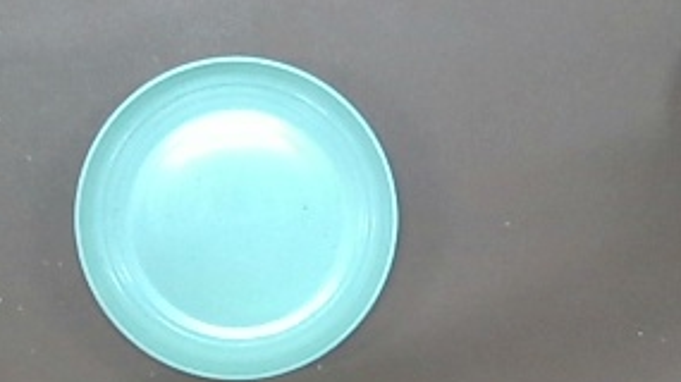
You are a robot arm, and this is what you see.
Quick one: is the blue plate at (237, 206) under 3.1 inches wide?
no
